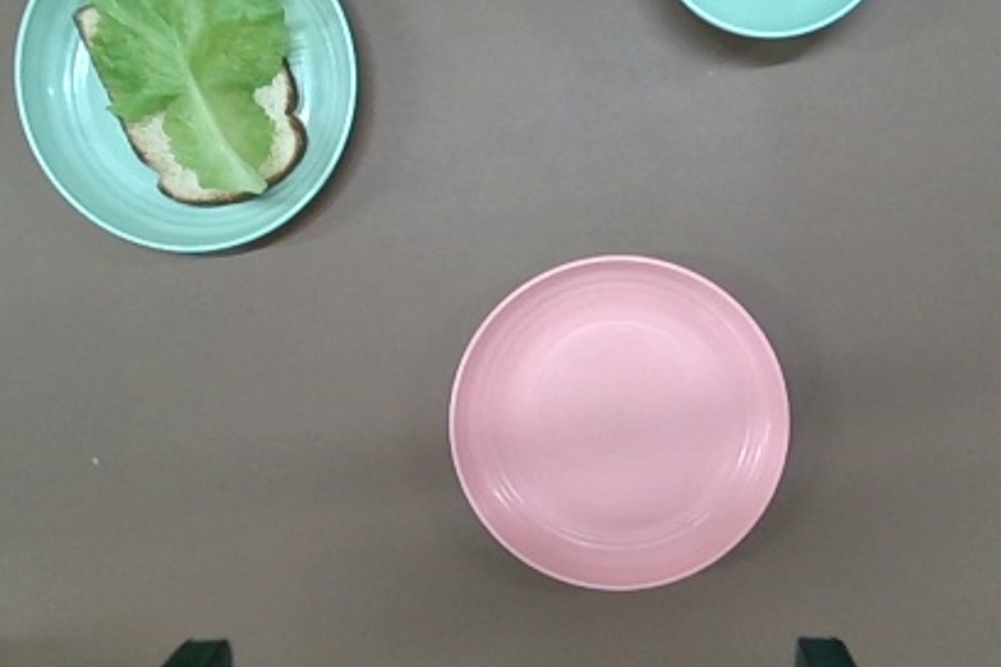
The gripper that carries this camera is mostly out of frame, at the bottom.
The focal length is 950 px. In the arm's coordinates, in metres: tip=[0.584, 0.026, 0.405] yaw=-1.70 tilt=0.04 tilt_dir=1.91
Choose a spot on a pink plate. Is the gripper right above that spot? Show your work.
Pink plate: at (621, 391)
Going straight down, the gripper lands at: (584, 333)
Offset right in the image ≈ 0.023 m
Offset up in the image ≈ -0.036 m
Image right, in the arm's axes = (cos(yaw), sin(yaw)) = (cos(-1.70), sin(-1.70)) = (-0.129, -0.992)
Image up, in the arm's axes = (-sin(yaw), cos(yaw)) = (0.992, -0.129)
Move = offset right × image right + offset up × image up = 0.023 × (-0.129, -0.992) + (-0.036) × (0.992, -0.129) = (-0.039, -0.018) m
New position = tip + move = (0.584, 0.026) + (-0.039, -0.018) = (0.545, 0.008) m
Distance to move = √((-0.039)² + (-0.018)²) = 0.043 m
Lined up (within 0.02 m)? 0.043 ≥ 0.02, so no
